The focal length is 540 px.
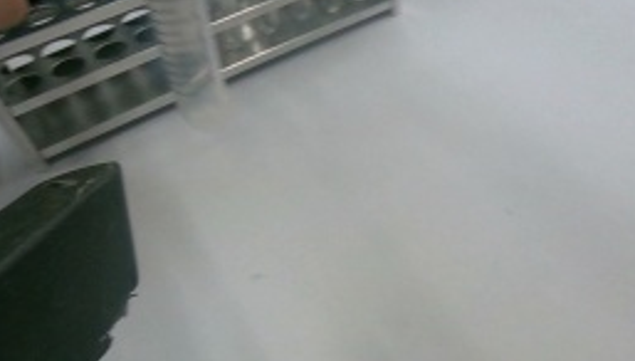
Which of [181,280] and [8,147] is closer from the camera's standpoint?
[181,280]

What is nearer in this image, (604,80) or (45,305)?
(45,305)

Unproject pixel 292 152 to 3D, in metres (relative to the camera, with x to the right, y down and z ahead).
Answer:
(-0.012, -0.015, 0.279)

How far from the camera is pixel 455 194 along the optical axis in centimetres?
24.2

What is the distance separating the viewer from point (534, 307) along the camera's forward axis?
0.197 meters

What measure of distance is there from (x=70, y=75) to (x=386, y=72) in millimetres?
172

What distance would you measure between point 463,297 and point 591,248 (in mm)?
58

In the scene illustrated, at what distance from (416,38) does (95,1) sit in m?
0.183

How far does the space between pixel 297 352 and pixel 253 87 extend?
0.174m

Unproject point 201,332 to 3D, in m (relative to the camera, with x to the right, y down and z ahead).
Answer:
(-0.045, 0.060, 0.214)

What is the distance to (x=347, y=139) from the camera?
28.0 cm

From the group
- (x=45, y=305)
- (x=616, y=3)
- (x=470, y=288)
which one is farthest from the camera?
(x=616, y=3)

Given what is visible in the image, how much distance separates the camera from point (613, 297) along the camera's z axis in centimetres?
19.4

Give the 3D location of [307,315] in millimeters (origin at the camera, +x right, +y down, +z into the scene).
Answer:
(-3, 53, 212)

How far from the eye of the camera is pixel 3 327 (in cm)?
6.1

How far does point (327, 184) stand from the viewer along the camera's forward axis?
0.260 meters

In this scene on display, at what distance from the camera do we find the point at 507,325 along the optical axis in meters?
0.194

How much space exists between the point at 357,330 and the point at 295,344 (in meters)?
0.024

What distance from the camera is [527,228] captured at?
0.729ft

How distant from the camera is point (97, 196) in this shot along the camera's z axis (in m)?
0.079

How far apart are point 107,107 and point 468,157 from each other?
0.201m

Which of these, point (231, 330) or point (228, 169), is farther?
point (228, 169)

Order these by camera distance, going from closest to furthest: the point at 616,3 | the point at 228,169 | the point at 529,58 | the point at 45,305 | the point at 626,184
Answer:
the point at 45,305 → the point at 626,184 → the point at 228,169 → the point at 529,58 → the point at 616,3
